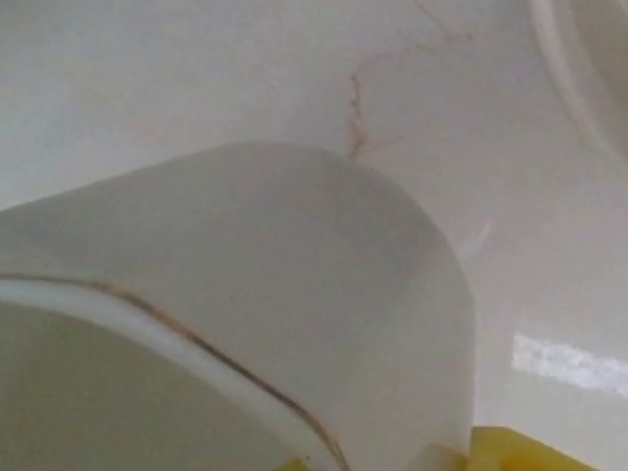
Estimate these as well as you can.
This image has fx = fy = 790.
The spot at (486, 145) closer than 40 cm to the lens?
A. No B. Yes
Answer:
B. Yes
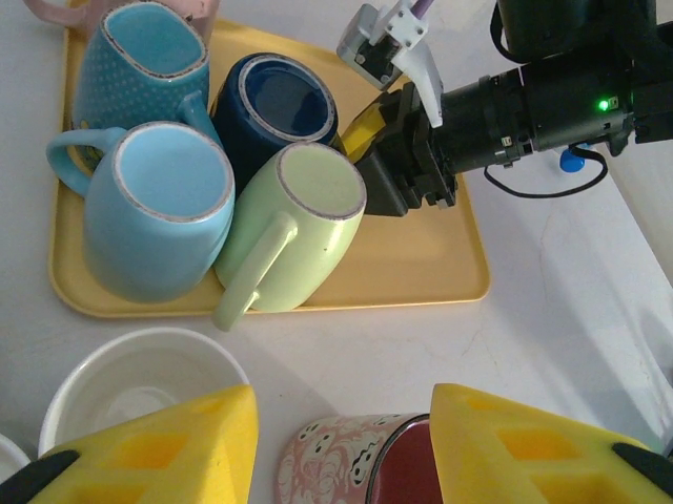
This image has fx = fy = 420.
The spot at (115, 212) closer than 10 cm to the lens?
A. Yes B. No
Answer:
B. No
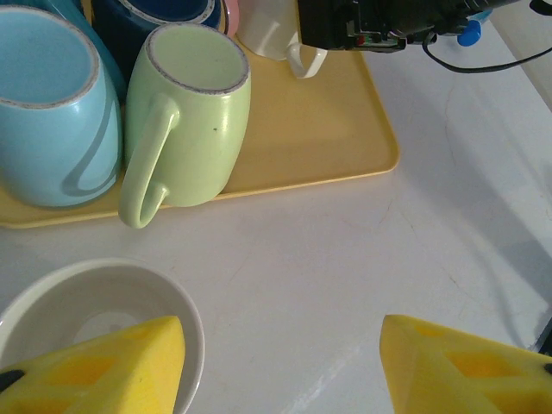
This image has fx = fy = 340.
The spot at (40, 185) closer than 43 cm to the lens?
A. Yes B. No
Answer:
A. Yes
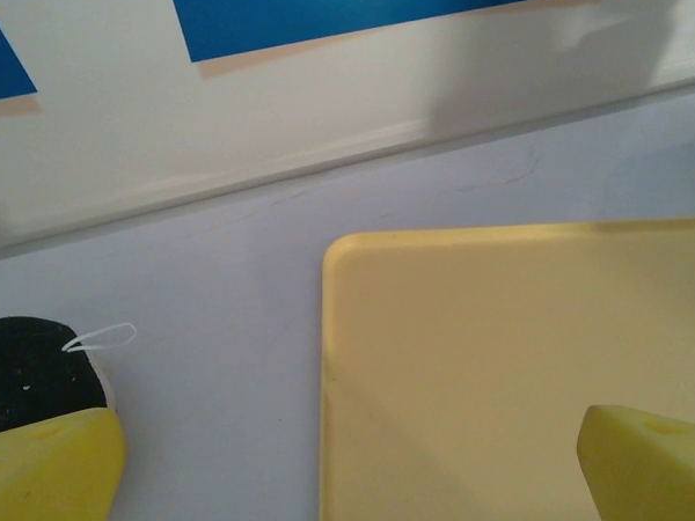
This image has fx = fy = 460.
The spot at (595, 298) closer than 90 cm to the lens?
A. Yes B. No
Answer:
A. Yes
